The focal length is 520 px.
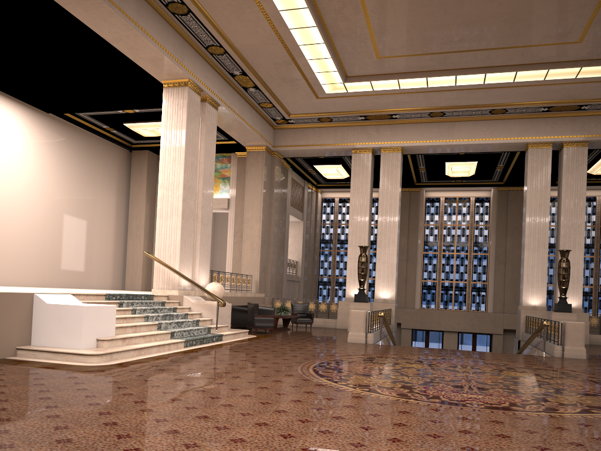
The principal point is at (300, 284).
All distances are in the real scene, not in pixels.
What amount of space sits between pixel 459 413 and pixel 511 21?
10.0 m

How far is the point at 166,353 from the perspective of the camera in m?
9.02

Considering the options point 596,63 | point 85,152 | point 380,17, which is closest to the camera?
point 380,17

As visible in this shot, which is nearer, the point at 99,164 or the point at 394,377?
the point at 394,377

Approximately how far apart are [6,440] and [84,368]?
3400 millimetres

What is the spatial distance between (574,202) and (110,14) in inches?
556

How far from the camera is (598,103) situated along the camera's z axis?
15.4 meters

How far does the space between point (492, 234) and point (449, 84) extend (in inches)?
403

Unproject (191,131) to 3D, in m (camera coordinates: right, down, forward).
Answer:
(-2.78, -3.89, 13.15)

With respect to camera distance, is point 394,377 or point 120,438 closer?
point 120,438

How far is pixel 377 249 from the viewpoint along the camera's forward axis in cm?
1796

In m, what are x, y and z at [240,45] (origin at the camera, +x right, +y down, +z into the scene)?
(-1.50, -6.02, 13.00)

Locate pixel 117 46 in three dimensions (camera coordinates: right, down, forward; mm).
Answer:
(-4006, -5200, 11293)

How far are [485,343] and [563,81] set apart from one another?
12407 mm

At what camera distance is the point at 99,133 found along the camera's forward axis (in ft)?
59.1

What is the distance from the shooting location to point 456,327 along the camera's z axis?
23.3m

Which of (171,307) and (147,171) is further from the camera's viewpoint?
(147,171)

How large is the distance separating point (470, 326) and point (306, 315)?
9248 mm

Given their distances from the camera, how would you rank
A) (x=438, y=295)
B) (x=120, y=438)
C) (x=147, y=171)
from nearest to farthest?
(x=120, y=438) < (x=147, y=171) < (x=438, y=295)

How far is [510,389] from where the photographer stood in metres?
6.99

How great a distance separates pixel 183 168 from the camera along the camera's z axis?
507 inches

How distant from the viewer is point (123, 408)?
4830 mm

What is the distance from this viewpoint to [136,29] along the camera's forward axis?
10.5 meters
